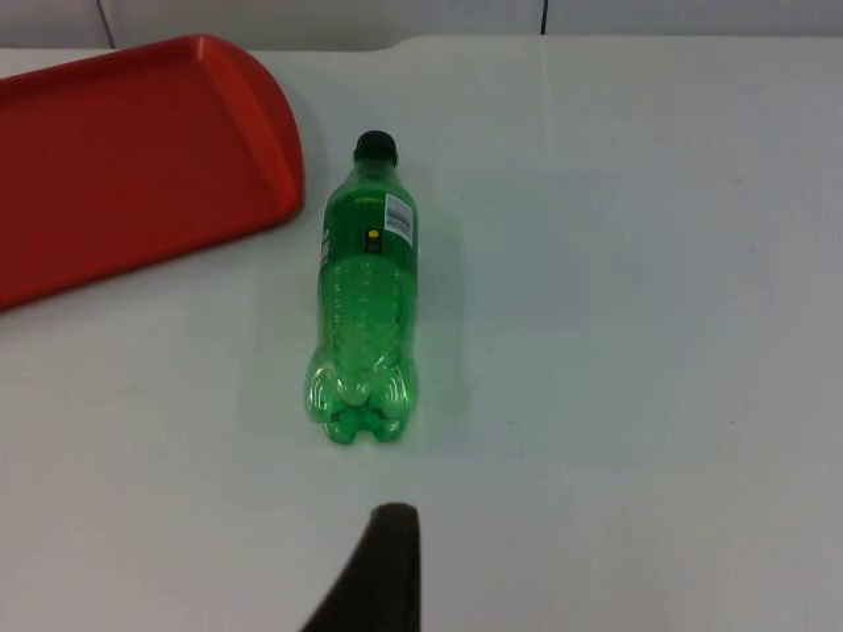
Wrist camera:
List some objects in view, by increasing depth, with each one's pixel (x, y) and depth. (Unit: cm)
green plastic bottle: [362, 371], 42.6 cm
red tray: [131, 158], 61.8 cm

